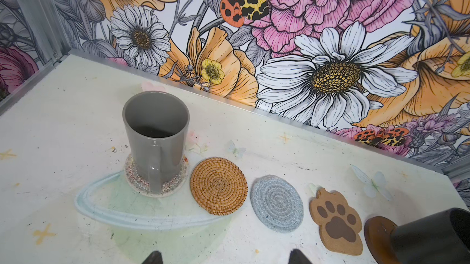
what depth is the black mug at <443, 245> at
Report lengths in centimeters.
27.4 cm
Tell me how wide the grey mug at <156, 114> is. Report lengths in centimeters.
7.3 cm
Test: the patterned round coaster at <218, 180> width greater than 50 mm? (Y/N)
Y
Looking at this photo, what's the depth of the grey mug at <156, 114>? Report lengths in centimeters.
27.0 cm
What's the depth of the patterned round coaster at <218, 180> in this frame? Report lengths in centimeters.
34.5 cm
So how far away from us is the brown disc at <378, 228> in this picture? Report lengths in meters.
0.383 m
